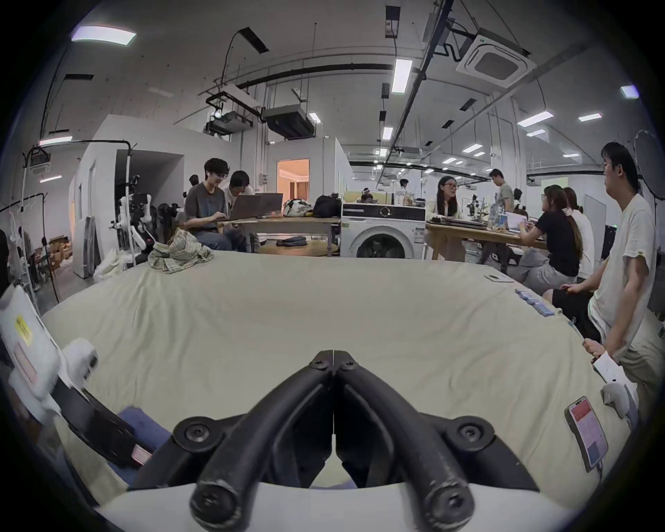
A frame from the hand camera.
<question>Which of the two, the surface at [360, 246] or the surface at [327, 129], is further from the camera?</question>
<answer>the surface at [327, 129]</answer>
<question>Along the viewing direction, how far away is the surface at [223, 218]?</question>
<answer>about 141 centimetres</answer>
<question>Camera distance of the surface at [345, 246]?</question>
<answer>about 136 centimetres</answer>
<question>How far away does the surface at [408, 102] sit from the point where this was shot?</question>
<answer>about 358 centimetres</answer>
<question>Tell me how far it is between the surface at [345, 246] and the surface at [327, 129].</question>
<answer>about 755 centimetres</answer>
<question>For my depth test, please say which of the surface at [349, 310] and the surface at [422, 162] is the farther object.</question>
<answer>the surface at [422, 162]</answer>
<question>Distance between the surface at [223, 218] and the surface at [360, 246] please</question>
<answer>about 110 centimetres</answer>
